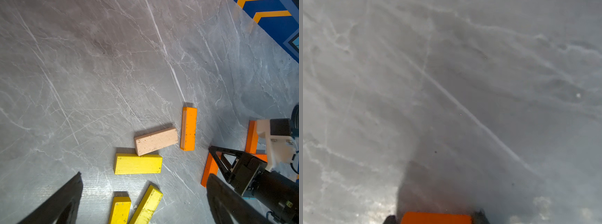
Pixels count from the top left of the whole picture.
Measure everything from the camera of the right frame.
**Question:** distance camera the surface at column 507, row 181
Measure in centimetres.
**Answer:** The surface at column 507, row 181 appears at a camera distance of 10.0 cm.

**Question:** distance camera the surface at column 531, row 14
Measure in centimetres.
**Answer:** The surface at column 531, row 14 appears at a camera distance of 8.3 cm.

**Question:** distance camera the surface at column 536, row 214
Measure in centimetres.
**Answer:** The surface at column 536, row 214 appears at a camera distance of 10.3 cm.

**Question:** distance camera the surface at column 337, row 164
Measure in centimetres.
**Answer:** The surface at column 337, row 164 appears at a camera distance of 10.1 cm.

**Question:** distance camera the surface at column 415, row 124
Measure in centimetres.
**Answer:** The surface at column 415, row 124 appears at a camera distance of 9.5 cm.

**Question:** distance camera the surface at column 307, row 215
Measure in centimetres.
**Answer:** The surface at column 307, row 215 appears at a camera distance of 10.8 cm.

